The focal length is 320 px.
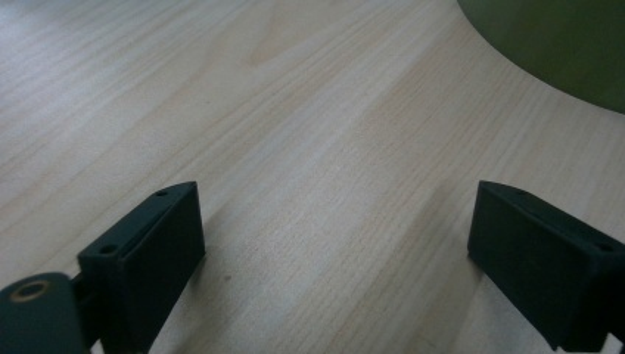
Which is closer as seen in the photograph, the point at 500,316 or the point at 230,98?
the point at 500,316

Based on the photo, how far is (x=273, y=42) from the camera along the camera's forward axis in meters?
0.147

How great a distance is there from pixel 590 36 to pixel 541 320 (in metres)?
0.110

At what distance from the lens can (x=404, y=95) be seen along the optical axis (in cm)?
13.3

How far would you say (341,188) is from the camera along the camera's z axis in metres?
0.112

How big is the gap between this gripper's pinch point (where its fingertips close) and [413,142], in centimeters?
3.7

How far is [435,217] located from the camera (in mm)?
108

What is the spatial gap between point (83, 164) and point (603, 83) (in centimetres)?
20.0

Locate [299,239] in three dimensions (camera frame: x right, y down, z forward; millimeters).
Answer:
(-4, 20, 103)

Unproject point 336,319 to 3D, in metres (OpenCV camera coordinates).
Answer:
(0.007, 0.041, 0.092)

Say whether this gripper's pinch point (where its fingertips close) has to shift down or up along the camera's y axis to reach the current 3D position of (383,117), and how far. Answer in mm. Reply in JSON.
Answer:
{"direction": "up", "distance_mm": 31}

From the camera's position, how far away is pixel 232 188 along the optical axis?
0.112 meters

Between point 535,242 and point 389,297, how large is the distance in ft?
0.142

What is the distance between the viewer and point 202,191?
0.111 m

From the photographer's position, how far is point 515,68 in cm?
14.2

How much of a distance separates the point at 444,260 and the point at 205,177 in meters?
0.085

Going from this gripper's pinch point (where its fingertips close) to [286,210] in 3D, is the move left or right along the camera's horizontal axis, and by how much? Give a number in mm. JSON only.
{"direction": "left", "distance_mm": 18}

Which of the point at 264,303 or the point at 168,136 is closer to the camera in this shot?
the point at 264,303

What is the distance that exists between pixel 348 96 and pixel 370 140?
0.023 m

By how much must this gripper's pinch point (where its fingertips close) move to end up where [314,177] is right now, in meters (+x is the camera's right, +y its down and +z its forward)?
(-0.009, -0.007, 0.001)

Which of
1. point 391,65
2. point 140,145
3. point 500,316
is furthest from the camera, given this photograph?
point 391,65

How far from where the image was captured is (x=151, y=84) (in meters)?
0.134

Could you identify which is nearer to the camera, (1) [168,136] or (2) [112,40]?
(1) [168,136]

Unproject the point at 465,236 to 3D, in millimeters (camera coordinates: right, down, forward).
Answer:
(50, 19, 105)

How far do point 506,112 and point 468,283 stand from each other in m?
0.074

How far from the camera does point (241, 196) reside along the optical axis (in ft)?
0.362

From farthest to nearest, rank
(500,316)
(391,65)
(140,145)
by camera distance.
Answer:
(391,65), (140,145), (500,316)
